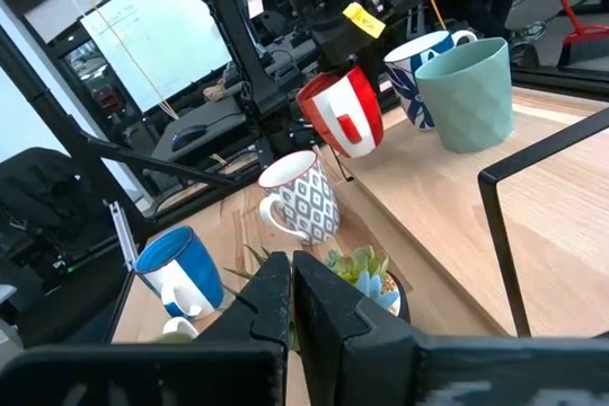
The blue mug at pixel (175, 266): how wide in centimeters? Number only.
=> 8.3
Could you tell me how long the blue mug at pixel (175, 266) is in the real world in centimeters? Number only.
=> 12.2
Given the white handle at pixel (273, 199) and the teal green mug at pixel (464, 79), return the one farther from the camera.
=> white handle
